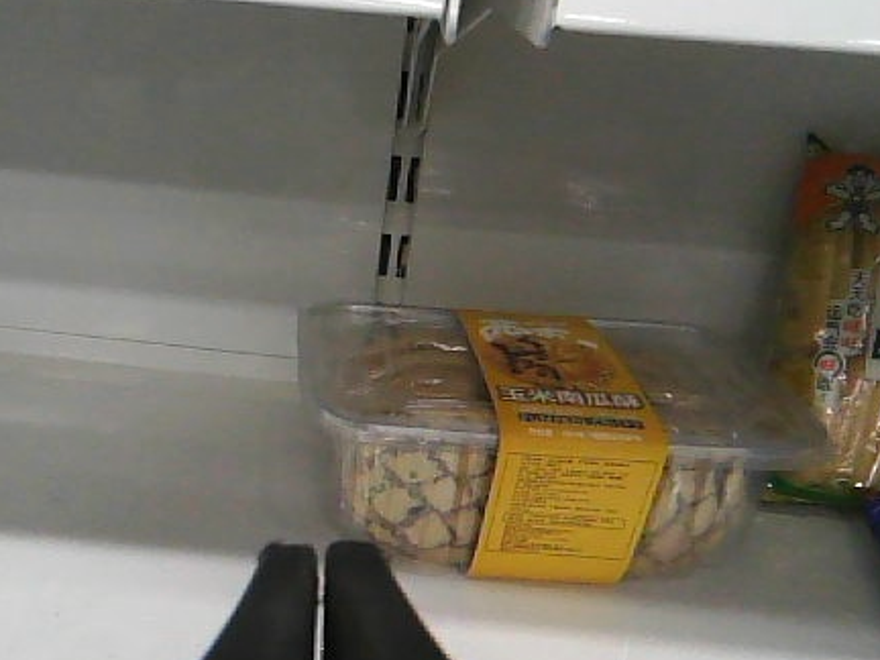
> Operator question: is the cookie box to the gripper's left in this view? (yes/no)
No.
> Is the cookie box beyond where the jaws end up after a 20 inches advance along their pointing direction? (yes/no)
No.
